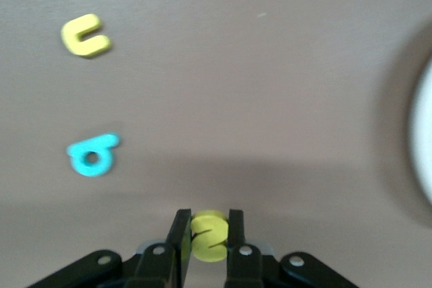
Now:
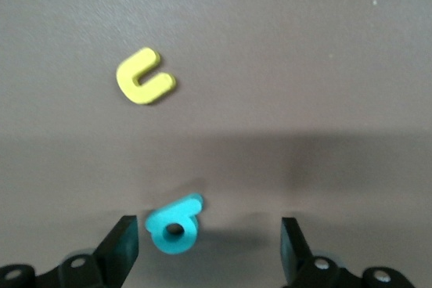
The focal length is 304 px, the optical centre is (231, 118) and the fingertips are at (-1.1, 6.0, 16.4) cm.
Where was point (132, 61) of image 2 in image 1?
[77, 22]
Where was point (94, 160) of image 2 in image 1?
[32, 95]
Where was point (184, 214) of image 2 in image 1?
[101, 145]
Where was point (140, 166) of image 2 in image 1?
[71, 105]
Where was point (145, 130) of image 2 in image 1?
[80, 77]
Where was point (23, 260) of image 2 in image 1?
out of view
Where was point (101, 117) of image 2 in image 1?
[43, 61]
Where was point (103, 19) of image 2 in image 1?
out of view
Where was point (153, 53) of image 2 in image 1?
[95, 19]
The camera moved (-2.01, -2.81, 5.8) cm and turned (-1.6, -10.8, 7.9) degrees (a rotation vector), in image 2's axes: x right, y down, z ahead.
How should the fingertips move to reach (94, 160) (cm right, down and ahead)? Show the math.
Match in image 1: (32, 95)
Lens distortion: small
Without the rotation = (32, 95) rotated by (1.6, 10.8, -7.9) degrees = (104, 110)
Shift in y = 110 - 160 = -50 px
Pixels from centre = 110 - 118 = -8 px
Depth = (focal length × move down - pixels from centre × move ahead) / shift = (304 × (-2.81) - (-8) × 5.8) / (-50) = (-854.24 - (-46.4)) / (-50) = -807.84 / (-50) = 16.2 cm
Right of the camera = (x - centre x) × depth / focal length = (94 - 231) × 16.2 / 304 = -7.3 cm
Down from the camera = (y - centre y) × depth / focal length = (160 - 118) × 16.2 / 304 = 2.2 cm
Offset = (right, down, depth) - fingertips = (-7.3, 2.2, 16.2) - (-1.1, 6.0, 16.4) = (-6.2, -3.8, -0.2) cm
Would closing now pinch that exact spot? no
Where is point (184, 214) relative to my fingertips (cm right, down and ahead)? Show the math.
Match in image 1: (101, 145)
Lens distortion: small
Without the rotation = (101, 145) rotated by (1.6, 10.8, -7.9) degrees = (168, 148)
Shift in y = 148 - 214 = -66 px
Pixels from centre = 148 - 118 = 30 px
Depth = (focal length × move down - pixels from centre × move ahead) / shift = (304 × (-2.81) - 30 × 5.8) / (-66) = (-854.24 - 174) / (-66) = -1028.24 / (-66) = 15.6 cm
Right of the camera = (x - centre x) × depth / focal length = (184 - 231) × 15.6 / 304 = -2.4 cm
Down from the camera = (y - centre y) × depth / focal length = (214 - 118) × 15.6 / 304 = 4.9 cm
Offset = (right, down, depth) - fingertips = (-2.4, 4.9, 15.6) - (-1.1, 6.0, 16.4) = (-1.3, -1.1, -0.8) cm
Would closing now pinch that exact spot? maybe
